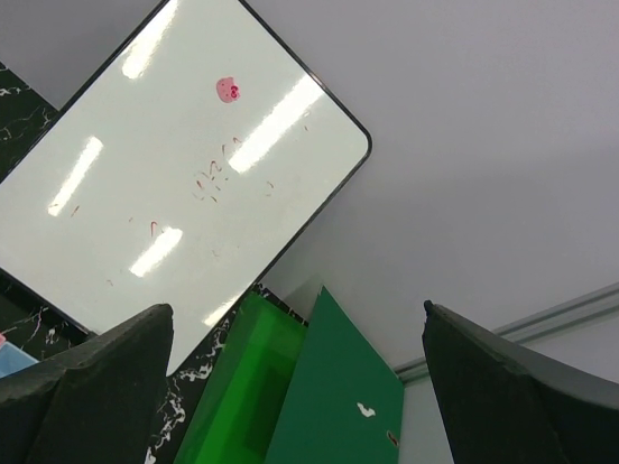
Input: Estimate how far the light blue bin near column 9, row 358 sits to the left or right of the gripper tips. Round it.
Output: Left by 29 cm.
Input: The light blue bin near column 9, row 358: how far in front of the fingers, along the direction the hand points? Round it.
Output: ~12 cm.
